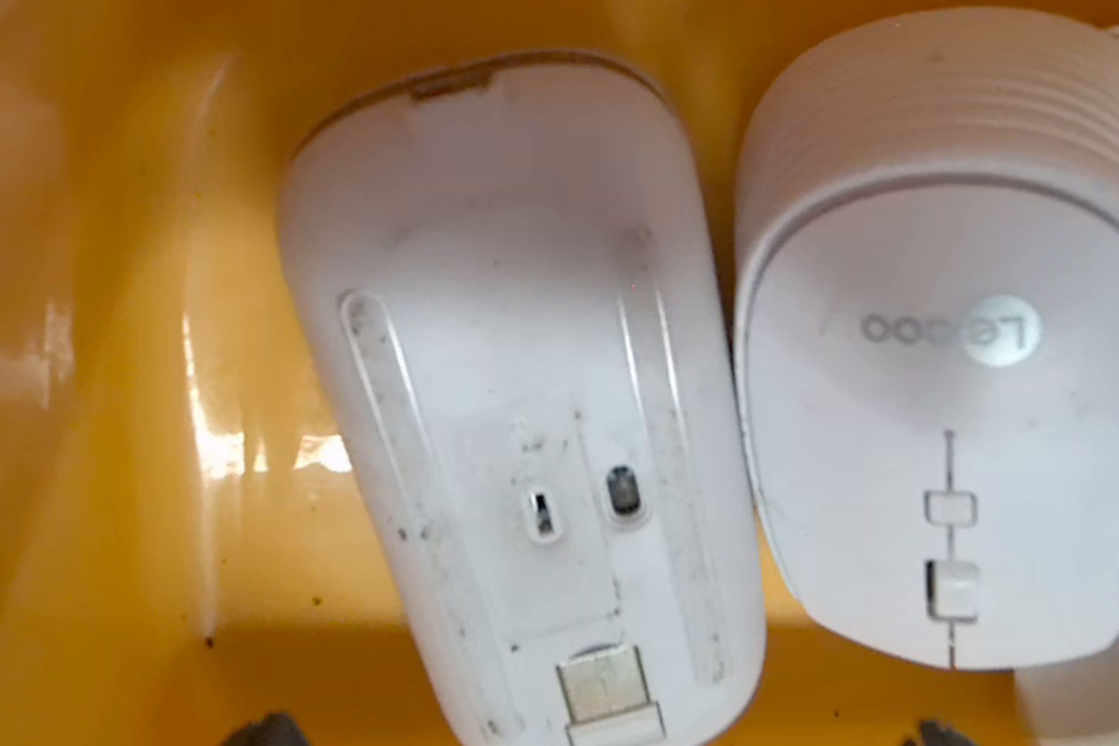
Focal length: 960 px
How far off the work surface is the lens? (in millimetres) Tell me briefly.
The camera is at 138 millimetres.
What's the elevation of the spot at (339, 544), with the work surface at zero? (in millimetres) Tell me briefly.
It's 0 millimetres up.
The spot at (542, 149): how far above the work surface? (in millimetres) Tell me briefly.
It's 28 millimetres up.
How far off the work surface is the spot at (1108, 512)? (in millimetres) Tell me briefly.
It's 42 millimetres up.
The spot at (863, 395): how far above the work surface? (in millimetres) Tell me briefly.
It's 34 millimetres up.
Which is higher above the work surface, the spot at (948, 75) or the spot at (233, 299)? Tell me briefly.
It's the spot at (948, 75).
